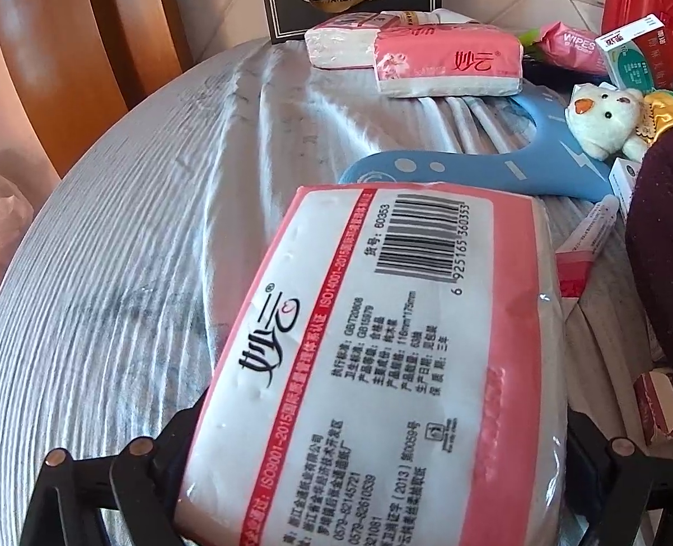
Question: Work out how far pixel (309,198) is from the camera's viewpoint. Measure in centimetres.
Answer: Around 10.9 cm

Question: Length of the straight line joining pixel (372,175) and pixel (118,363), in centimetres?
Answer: Around 15.2 cm

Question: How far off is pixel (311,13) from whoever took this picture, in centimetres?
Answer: Around 43.1 cm

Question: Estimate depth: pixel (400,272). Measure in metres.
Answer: Around 0.085 m

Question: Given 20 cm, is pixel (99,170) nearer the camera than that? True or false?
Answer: False

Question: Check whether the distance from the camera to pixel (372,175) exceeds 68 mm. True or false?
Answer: True

